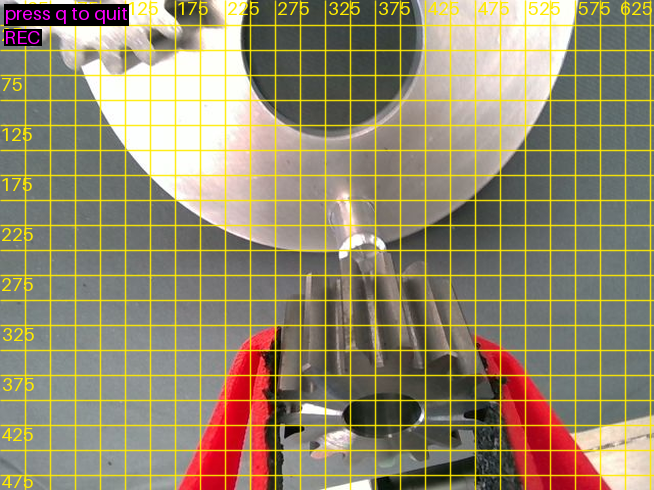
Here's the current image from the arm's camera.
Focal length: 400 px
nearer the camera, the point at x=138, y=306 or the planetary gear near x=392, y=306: The planetary gear near x=392, y=306
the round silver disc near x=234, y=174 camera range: 12.8 cm
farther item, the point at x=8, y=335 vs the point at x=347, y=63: The point at x=8, y=335
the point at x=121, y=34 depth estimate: 8.1 cm
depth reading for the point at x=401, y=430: 8.2 cm
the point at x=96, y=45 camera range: 8.1 cm
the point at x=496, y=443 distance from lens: 7.4 cm
